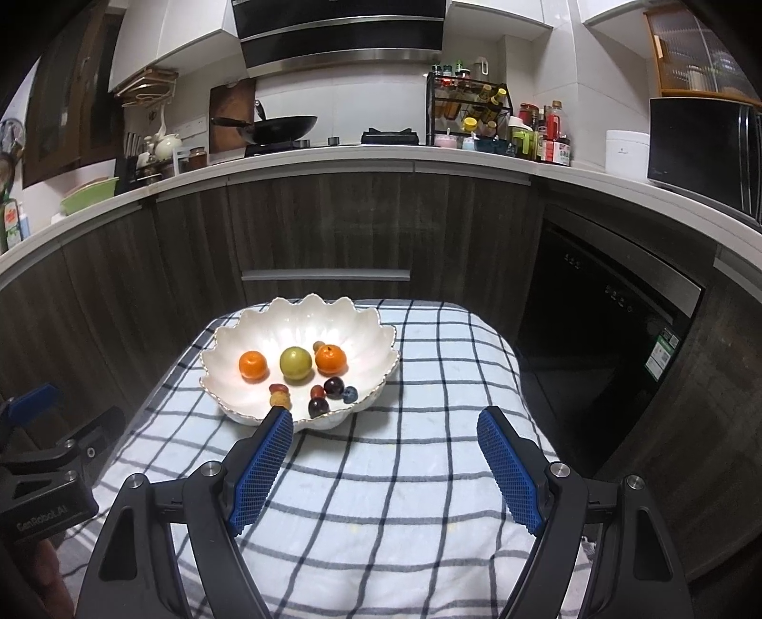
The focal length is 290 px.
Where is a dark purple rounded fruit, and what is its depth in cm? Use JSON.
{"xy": [334, 385], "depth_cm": 37.7}
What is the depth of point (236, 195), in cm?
76.8
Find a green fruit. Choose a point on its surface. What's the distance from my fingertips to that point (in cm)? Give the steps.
Where the fingertips would meet: at (387, 409), depth ~ 12.9 cm
Green fruit: at (295, 360), depth ~ 38.9 cm
Forward = object depth - fingertip depth = 38.9 - 12.9 = 26.0 cm
Right of the fingertips ~ -12.5 cm
Down from the fingertips ~ 0.7 cm
Distance = sqrt(forward**2 + right**2 + down**2) = sqrt(26.0**2 + (-12.5)**2 + 0.7**2) = 28.9 cm
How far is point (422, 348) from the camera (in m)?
0.486
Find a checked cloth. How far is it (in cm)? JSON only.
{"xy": [385, 516], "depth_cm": 24.7}
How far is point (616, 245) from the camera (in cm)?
42.7
